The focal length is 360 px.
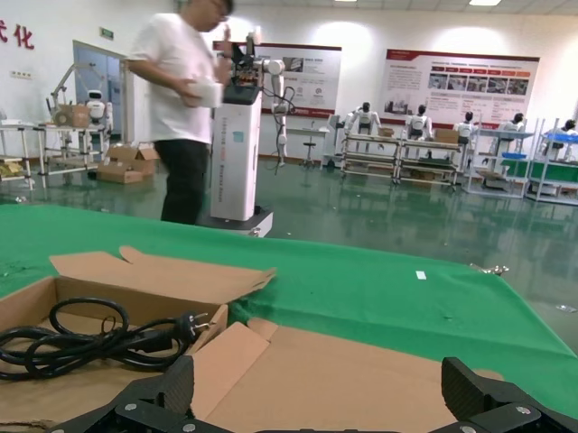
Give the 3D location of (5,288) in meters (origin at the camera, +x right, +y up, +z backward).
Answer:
(-0.433, -0.106, -0.531)

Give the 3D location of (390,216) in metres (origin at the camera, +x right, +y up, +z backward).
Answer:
(1.145, 0.029, -4.071)

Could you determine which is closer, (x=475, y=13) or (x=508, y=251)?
(x=508, y=251)

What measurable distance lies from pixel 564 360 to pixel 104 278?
2.093 ft

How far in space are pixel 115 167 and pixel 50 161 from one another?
83.0 cm

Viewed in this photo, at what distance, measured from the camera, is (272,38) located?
20.470 ft

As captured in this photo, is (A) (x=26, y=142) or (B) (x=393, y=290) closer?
(B) (x=393, y=290)

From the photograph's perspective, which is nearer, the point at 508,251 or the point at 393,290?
the point at 393,290

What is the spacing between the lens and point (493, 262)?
2.945m

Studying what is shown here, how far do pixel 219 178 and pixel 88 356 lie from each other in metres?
2.267

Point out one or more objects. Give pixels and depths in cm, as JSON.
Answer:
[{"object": "raised lid", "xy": [352, 370], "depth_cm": 40.4}, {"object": "coil", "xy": [91, 338], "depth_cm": 38.4}]

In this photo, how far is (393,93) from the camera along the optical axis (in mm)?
6113

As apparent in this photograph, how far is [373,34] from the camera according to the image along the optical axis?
19.555ft

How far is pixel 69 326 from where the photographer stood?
1.495 ft

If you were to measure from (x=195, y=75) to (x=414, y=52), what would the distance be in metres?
5.346

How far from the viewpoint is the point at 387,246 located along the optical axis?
3.175 meters

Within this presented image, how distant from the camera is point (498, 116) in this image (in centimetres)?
582.7

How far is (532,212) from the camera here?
461.3 centimetres
